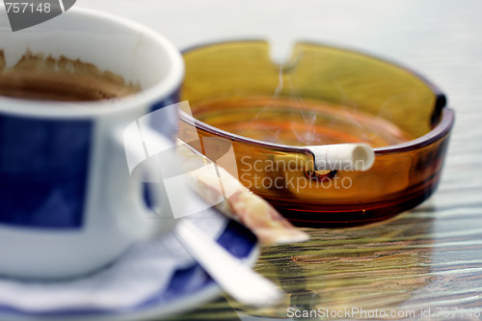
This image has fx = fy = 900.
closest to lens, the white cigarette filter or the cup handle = The cup handle.
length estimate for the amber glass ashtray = 11.7 cm.
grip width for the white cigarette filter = 0.9 cm.
